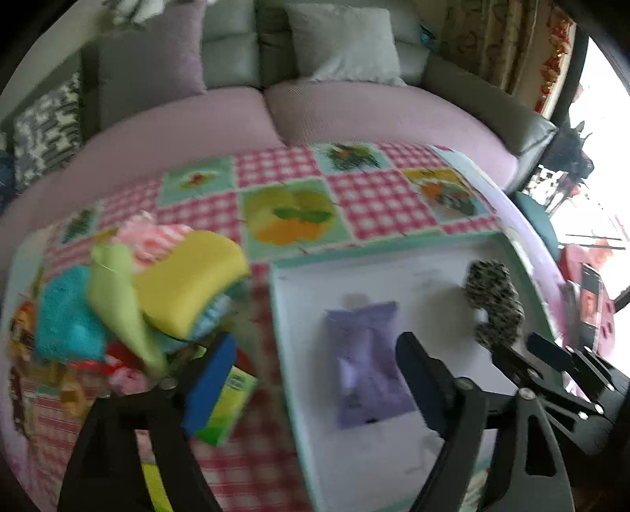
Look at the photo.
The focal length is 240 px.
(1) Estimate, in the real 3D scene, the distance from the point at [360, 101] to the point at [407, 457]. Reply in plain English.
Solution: It's about 71.3 cm.
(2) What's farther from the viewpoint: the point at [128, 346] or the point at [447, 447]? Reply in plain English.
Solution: the point at [128, 346]
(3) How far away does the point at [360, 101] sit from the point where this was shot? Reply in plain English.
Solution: Close to 51.9 cm.
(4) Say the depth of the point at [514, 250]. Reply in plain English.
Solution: I'd say 23.1 cm.
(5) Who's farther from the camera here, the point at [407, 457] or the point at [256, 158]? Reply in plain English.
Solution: My answer is the point at [256, 158].
